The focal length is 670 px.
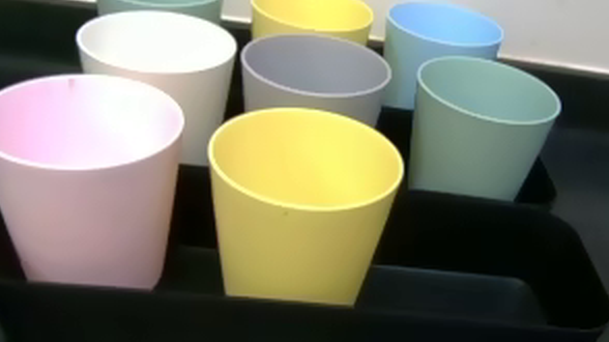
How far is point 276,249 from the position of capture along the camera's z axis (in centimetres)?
25.2

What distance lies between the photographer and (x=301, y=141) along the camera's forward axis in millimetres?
297

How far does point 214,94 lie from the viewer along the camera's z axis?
34.4 centimetres

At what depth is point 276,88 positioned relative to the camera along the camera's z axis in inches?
12.75

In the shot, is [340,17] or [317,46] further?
[340,17]

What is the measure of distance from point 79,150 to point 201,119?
67 millimetres

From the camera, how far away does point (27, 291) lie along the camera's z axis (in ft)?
0.865

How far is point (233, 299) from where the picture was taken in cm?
26.5

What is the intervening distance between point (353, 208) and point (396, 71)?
8.55 inches

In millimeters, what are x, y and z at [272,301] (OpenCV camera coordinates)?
(-12, 51, 264)

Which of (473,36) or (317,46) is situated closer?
(317,46)

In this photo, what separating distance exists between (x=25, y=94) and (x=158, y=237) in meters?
0.078

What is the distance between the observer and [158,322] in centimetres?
27.5

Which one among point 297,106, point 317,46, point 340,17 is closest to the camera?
point 297,106

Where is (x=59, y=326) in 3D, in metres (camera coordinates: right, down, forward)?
(-0.098, 0.063, 0.277)

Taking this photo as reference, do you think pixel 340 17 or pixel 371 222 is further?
pixel 340 17

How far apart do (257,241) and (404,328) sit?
72mm

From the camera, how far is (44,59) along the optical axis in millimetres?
501

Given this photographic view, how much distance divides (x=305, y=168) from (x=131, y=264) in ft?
0.276

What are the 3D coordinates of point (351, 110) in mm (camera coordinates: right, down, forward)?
(24, -29, 332)

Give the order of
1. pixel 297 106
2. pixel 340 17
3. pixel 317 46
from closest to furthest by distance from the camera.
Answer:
pixel 297 106, pixel 317 46, pixel 340 17

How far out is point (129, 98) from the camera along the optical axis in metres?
0.298

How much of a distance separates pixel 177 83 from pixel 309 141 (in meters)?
0.074
